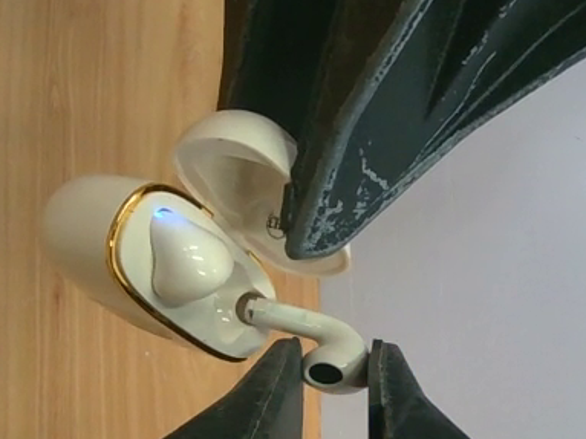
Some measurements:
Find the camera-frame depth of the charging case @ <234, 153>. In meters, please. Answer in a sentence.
Along the camera's viewing axis, the charging case @ <234, 153> is 0.119 m out.
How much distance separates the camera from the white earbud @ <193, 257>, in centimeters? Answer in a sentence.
In this image, the depth of the white earbud @ <193, 257> is roughly 12.2 cm.
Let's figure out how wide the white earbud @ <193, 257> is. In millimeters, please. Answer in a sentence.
A grasp on the white earbud @ <193, 257> requires a jaw opening of about 15 mm.
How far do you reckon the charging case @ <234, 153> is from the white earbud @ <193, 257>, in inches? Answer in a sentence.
Between the charging case @ <234, 153> and the white earbud @ <193, 257>, the distance is 0.8 in.
